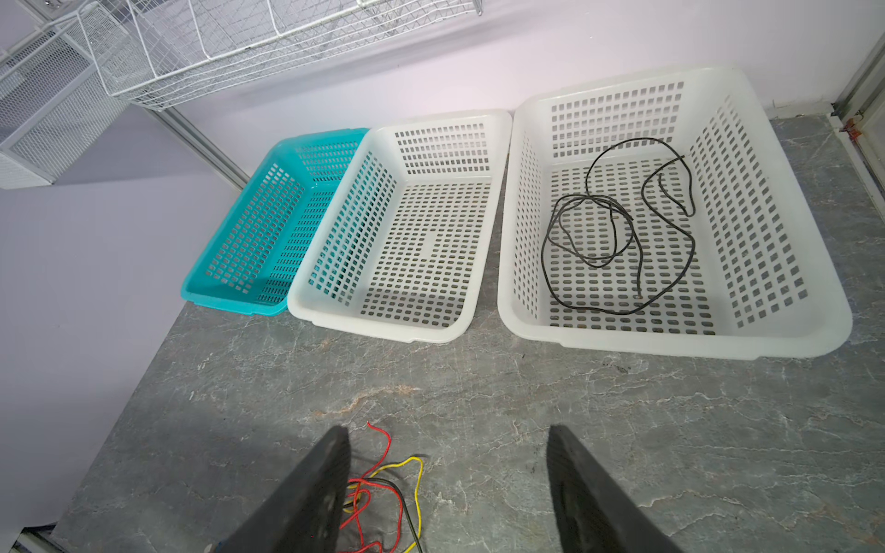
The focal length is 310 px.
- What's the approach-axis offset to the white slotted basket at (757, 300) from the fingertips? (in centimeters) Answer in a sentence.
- For the fingertips to be even with the white slotted basket at (757, 300), the arm must advance 18.8 centimetres.
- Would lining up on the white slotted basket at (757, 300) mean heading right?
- Yep
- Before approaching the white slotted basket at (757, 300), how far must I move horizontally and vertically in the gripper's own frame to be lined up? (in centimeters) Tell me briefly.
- You'd move 30.2 centimetres right and 7.6 centimetres down.
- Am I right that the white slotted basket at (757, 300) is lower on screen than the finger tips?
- Nope.
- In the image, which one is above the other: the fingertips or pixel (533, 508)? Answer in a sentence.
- In the image, the fingertips are above pixel (533, 508).
